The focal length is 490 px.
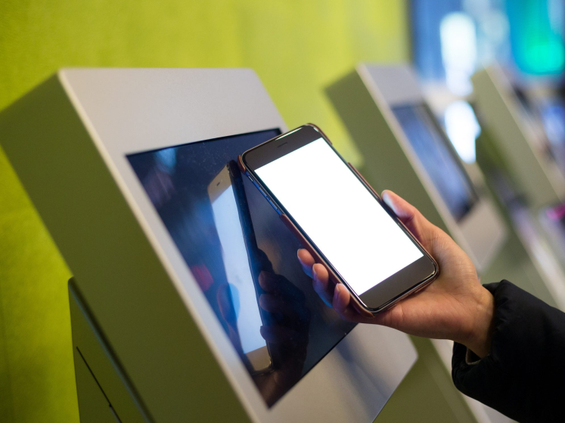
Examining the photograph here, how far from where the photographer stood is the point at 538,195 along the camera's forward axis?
125cm

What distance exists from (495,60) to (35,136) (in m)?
2.74

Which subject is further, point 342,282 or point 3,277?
point 3,277

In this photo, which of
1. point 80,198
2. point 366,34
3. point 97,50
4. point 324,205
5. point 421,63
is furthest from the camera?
point 421,63

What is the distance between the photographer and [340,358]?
1.49 ft

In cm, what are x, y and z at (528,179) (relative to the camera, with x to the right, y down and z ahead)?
(65, -8, 126)

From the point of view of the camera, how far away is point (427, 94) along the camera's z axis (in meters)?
2.04

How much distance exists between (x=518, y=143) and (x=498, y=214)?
0.63 feet

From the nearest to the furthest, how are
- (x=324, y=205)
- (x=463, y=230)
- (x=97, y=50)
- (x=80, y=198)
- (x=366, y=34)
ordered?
(x=80, y=198), (x=324, y=205), (x=97, y=50), (x=463, y=230), (x=366, y=34)

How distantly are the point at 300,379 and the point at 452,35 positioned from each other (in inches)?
92.6

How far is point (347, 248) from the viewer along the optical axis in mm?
477

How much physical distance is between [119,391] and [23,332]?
9.9 inches

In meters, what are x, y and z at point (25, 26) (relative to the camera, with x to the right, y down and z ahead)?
(-0.30, -0.22, 0.57)

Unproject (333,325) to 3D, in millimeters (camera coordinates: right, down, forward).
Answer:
(51, 112, 477)

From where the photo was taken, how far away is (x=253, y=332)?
1.30 ft

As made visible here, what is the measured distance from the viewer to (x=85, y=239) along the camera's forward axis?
34 centimetres

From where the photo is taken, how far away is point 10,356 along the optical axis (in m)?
0.56

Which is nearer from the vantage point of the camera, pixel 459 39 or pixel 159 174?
pixel 159 174

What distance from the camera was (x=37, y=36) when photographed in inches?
23.2

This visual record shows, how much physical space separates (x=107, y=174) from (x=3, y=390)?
14.5 inches

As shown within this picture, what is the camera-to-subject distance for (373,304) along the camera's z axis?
0.44 meters

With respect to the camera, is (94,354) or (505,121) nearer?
(94,354)

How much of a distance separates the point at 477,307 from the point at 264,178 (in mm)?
289
